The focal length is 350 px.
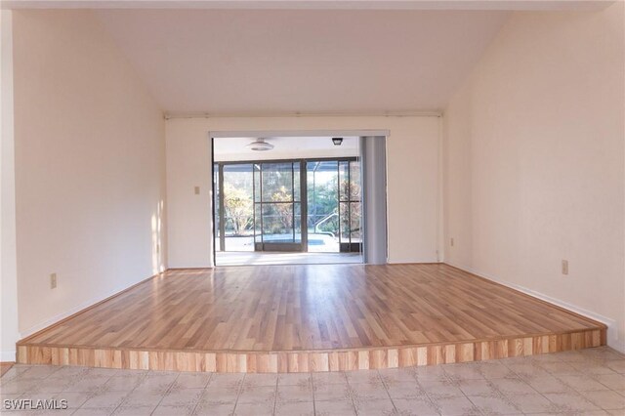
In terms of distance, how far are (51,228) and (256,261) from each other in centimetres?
430

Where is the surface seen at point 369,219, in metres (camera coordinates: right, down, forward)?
(0.90, 0.18, 5.45)

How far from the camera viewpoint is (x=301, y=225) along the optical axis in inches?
328

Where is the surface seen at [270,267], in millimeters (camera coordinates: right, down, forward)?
(-645, 919, 5395)

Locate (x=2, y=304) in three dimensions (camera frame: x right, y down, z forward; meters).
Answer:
(-2.13, 0.66, 2.38)

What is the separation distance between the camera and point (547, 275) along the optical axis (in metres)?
3.15

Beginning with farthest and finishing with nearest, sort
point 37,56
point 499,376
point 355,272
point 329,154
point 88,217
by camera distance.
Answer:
1. point 329,154
2. point 355,272
3. point 88,217
4. point 37,56
5. point 499,376

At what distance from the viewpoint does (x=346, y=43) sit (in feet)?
12.8

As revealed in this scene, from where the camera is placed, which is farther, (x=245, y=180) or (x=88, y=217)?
(x=245, y=180)

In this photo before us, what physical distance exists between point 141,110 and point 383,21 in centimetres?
309

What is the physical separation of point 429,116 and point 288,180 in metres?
3.89

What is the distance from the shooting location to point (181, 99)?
15.8 feet

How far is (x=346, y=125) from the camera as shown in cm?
520

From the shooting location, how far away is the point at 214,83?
4480mm

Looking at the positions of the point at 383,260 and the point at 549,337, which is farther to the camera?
the point at 383,260

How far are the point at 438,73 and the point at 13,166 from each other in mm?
4438

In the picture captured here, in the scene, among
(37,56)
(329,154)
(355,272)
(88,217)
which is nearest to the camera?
(37,56)

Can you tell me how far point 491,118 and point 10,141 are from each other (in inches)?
176

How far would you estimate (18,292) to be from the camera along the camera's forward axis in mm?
2416

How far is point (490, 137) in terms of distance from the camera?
400cm

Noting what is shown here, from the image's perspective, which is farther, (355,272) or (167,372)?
(355,272)

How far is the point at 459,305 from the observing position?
123 inches

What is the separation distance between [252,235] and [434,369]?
6.71 meters
